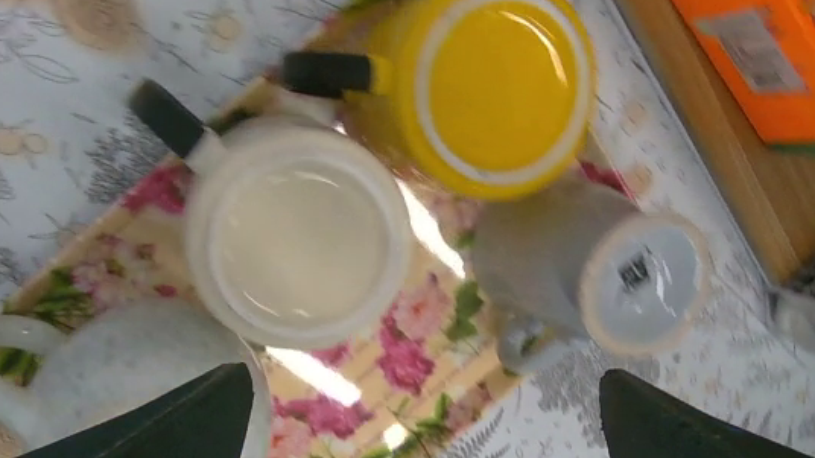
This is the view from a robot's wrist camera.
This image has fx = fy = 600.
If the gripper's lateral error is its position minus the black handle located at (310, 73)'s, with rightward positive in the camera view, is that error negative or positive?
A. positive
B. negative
A
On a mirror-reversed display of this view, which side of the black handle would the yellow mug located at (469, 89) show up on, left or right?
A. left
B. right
A
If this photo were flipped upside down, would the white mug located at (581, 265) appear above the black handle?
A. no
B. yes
B
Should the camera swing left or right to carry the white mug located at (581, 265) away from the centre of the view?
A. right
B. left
B
